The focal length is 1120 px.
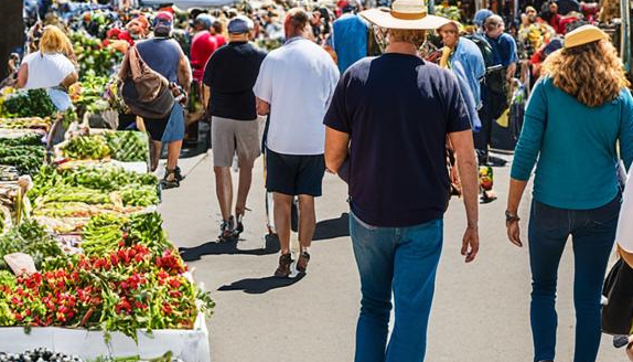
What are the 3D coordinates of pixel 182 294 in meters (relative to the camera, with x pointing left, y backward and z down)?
(0.68, -5.71, 0.57)

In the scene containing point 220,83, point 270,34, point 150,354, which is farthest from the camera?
point 270,34

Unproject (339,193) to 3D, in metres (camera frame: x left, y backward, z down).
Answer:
(-0.26, -13.77, 0.15)

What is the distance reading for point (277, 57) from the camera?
9.38 metres

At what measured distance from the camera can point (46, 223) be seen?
8092 millimetres

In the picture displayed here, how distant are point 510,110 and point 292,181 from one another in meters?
8.22

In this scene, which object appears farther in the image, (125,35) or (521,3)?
(521,3)

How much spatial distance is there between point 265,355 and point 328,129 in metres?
2.00

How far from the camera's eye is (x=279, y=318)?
27.8 feet

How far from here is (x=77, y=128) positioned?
13008 millimetres

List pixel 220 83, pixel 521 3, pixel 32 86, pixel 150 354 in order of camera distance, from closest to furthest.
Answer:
pixel 150 354 < pixel 220 83 < pixel 32 86 < pixel 521 3

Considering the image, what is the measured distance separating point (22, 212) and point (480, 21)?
42.0ft

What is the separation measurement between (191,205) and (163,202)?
443 millimetres

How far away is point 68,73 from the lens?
1337 cm

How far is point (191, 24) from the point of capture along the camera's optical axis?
22183 millimetres

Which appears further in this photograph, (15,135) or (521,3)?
(521,3)

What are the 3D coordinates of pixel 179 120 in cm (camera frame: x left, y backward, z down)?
(178, -1457, -78)

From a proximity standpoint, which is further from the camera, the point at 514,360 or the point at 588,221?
the point at 514,360

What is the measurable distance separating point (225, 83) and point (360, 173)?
5195 mm

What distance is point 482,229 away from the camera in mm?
11987

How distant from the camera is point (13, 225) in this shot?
840 centimetres

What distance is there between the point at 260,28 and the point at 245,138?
61.7 ft

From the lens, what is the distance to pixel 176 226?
11.8m
